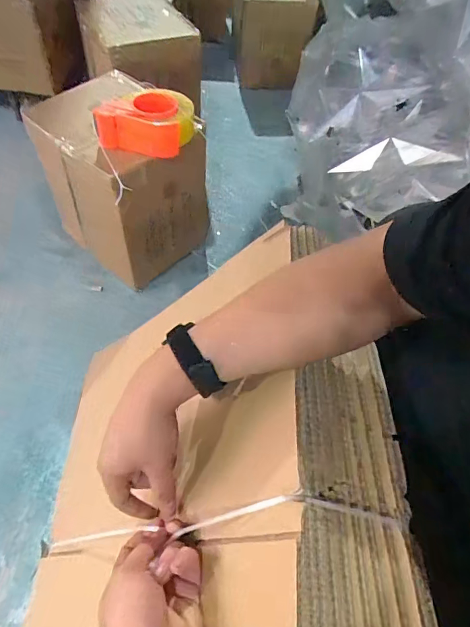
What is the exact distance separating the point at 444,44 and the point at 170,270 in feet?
2.37

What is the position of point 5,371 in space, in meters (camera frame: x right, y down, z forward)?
(-0.461, 0.115, 0.866)

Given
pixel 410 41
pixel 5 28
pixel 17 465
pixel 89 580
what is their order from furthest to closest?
pixel 5 28, pixel 410 41, pixel 17 465, pixel 89 580

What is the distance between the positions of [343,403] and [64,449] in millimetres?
561

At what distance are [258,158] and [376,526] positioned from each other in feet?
4.01

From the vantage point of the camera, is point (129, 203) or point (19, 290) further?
point (19, 290)

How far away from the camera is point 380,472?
39.3 centimetres

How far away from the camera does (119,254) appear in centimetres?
93.4

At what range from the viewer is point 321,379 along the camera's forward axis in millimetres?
438

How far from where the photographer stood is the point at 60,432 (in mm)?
799

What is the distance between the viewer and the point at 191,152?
827 mm

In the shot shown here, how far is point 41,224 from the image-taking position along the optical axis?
108.7cm

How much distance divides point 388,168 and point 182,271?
19.16 inches

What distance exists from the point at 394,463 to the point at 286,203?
3.089ft

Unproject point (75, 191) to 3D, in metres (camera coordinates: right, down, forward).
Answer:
(-0.325, -0.248, 0.877)

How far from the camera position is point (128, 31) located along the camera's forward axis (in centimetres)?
108.3

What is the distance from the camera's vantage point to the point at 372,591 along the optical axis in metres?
0.33

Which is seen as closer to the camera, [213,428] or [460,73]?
[213,428]

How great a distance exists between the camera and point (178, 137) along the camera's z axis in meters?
0.77

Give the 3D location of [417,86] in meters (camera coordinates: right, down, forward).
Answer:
(0.382, -0.473, 0.902)

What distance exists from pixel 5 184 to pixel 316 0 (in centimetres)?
99.3

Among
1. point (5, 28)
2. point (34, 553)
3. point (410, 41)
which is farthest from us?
point (5, 28)

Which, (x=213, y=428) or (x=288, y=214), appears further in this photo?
(x=288, y=214)
